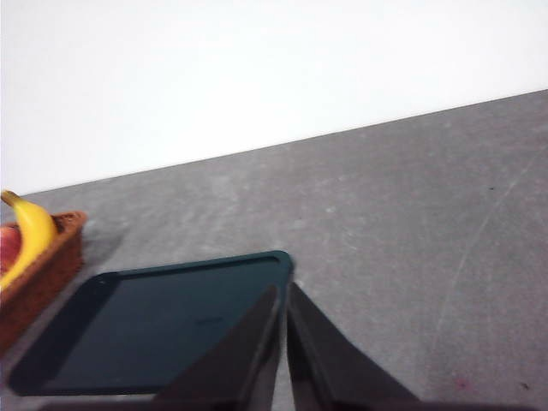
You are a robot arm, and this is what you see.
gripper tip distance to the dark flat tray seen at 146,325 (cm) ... 31.0
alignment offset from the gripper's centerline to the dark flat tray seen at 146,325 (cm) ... 13.4 to the left and 18.1 down
